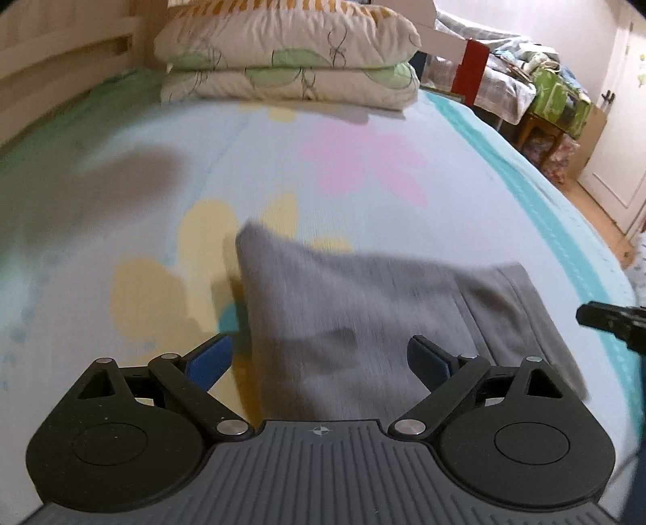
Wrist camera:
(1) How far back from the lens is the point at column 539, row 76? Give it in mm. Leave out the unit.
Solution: 1044
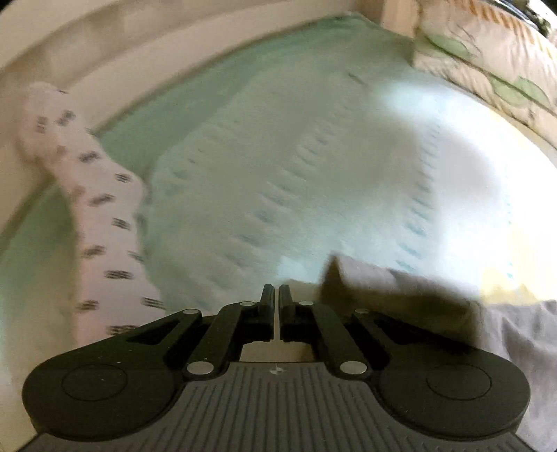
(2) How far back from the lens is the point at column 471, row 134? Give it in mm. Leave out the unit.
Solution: 342
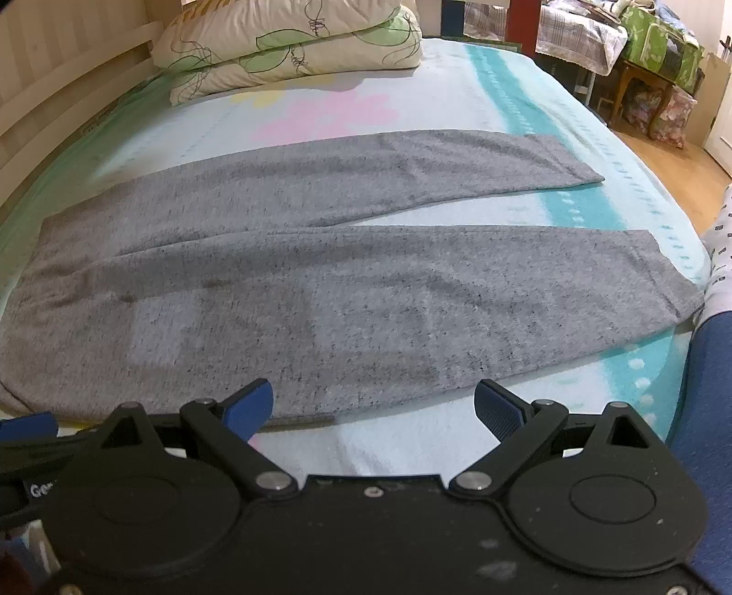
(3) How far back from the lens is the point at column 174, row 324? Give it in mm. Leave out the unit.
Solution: 273
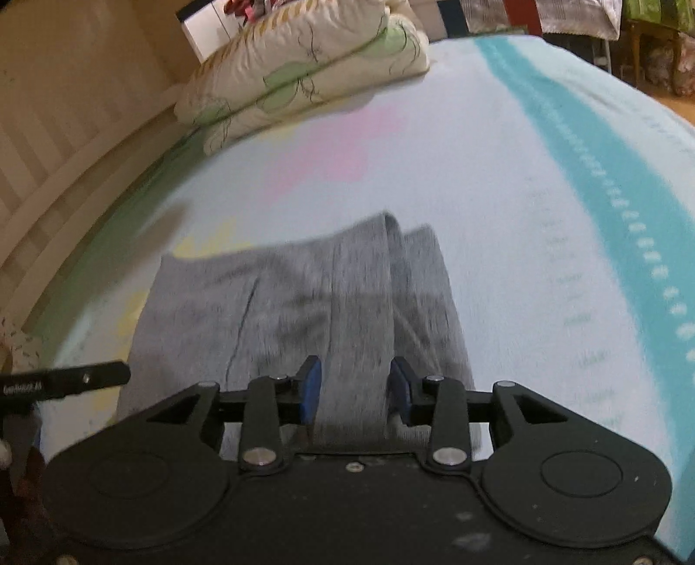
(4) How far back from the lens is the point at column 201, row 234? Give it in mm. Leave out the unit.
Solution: 408
